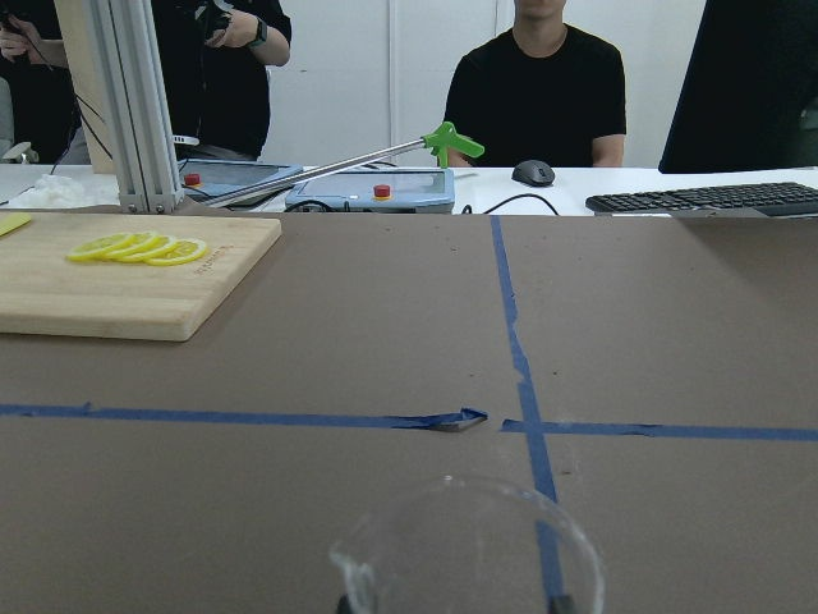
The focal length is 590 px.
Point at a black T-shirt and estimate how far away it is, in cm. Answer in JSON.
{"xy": [527, 108], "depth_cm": 156.4}
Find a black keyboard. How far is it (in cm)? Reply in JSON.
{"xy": [771, 198], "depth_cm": 104.4}
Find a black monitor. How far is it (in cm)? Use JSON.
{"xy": [745, 115], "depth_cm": 70.8}
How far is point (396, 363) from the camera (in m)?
0.402
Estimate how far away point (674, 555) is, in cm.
25.9
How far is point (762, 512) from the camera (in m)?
0.281
